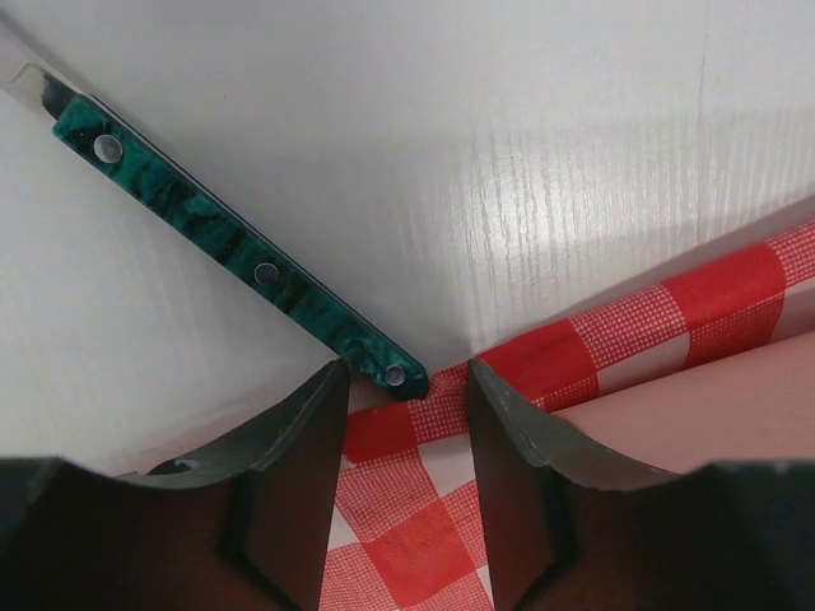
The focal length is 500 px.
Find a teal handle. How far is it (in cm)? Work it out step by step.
Position in the image: (143, 172)
Opposite edges: (65, 110), (426, 392)
Size in pixels = √((426 − 65)² + (392 − 110)²) = 458 px
Physical size ≈ 11.1 cm
Depth = focal length × physical size / size in pixels = 500 × 11.1 / 458 = 12.1 cm
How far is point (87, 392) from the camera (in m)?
0.141
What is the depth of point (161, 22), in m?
0.108
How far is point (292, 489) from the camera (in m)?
0.082
